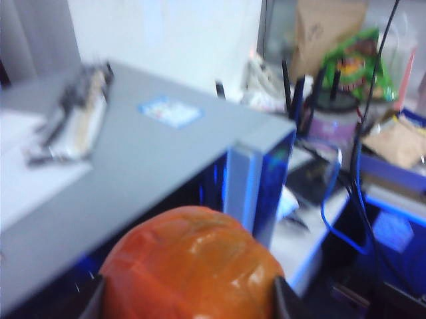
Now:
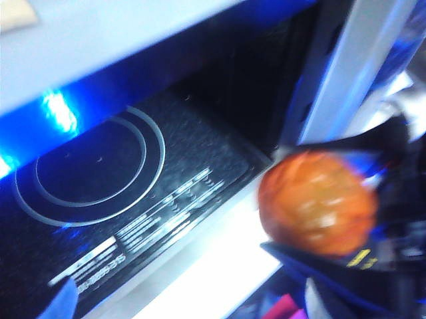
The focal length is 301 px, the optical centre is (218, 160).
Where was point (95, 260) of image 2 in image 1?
out of view
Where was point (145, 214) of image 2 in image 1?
out of view
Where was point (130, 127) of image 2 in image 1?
hidden
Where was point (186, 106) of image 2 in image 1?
hidden
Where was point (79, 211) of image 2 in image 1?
out of view
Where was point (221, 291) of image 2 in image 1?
out of view
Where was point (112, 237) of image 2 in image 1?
out of view
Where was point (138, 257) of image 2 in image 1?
out of view
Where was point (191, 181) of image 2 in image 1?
out of view
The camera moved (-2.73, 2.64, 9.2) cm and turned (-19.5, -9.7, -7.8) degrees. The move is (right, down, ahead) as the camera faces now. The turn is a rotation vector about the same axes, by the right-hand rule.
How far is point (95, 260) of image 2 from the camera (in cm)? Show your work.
Match in image 1: out of view, so can't triangulate
Depth ≈ 28.1 cm
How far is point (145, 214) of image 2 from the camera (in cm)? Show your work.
Match in image 1: out of view, so can't triangulate
Depth ≈ 30.8 cm
